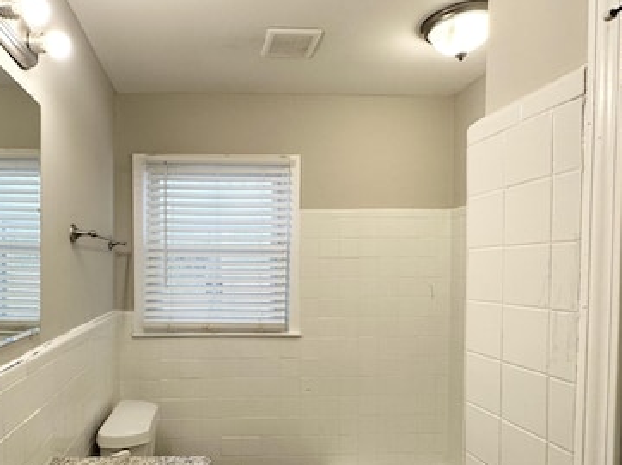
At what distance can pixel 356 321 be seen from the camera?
2.71 m

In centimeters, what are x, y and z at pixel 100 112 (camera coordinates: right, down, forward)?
(-106, -60, 220)

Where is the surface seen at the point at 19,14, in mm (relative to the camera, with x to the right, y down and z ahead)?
(-743, -554, 1107)

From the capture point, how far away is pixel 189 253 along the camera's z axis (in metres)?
2.57

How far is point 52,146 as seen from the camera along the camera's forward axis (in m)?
1.45

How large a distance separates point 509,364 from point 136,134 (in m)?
2.23

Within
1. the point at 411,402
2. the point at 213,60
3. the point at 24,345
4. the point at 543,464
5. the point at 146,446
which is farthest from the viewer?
the point at 411,402

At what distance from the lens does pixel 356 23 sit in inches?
82.4

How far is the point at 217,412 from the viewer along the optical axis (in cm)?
247

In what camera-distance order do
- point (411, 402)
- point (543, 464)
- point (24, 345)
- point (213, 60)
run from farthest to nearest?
point (411, 402)
point (213, 60)
point (24, 345)
point (543, 464)

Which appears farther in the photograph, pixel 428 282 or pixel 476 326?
pixel 428 282

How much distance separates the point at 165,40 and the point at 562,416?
201 cm

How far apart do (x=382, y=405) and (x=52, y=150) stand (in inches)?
86.8

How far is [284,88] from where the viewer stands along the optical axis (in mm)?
2681

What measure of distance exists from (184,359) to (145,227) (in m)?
0.79

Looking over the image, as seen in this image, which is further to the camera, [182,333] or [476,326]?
[182,333]

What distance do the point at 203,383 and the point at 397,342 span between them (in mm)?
1150

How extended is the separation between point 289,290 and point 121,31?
1.56 m

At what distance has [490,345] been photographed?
1.11m

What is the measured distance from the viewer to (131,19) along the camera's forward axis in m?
1.88

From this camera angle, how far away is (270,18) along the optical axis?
1977mm

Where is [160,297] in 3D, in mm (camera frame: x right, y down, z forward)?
(-878, 380, 2507)

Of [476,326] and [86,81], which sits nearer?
[476,326]
